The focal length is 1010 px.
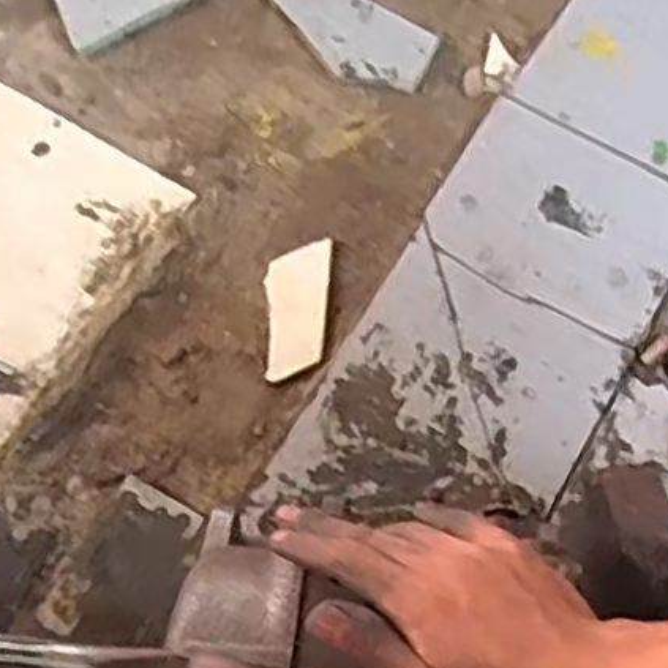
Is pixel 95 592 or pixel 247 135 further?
pixel 247 135

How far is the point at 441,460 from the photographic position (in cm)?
71.0

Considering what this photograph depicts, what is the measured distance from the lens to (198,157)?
2.749ft

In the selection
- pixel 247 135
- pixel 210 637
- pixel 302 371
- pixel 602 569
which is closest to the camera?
pixel 210 637

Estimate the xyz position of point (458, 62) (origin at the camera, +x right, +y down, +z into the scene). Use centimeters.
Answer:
(10.4, -22.3, 86.1)

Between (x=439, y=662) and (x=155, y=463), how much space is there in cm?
37.2

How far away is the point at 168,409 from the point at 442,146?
11.76 inches

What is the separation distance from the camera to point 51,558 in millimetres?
698

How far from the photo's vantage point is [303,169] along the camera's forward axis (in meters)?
0.83

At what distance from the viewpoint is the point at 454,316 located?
2.470ft

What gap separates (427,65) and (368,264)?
0.613 feet

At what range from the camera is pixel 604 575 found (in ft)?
2.17

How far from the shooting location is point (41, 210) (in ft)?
2.71

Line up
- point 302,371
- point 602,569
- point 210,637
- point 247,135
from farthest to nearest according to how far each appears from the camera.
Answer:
point 247,135, point 302,371, point 602,569, point 210,637

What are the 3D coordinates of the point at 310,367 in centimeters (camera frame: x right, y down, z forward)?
(-1.7, 2.5, 74.6)

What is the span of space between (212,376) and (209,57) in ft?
0.92

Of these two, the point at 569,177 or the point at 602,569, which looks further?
the point at 569,177

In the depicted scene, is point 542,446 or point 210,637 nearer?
point 210,637

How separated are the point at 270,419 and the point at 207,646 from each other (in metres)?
0.29

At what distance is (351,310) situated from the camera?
76.2 cm

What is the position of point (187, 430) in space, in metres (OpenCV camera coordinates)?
(-0.107, 0.071, 0.747)

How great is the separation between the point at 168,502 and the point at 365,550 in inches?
11.60

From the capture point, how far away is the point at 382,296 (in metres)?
0.76
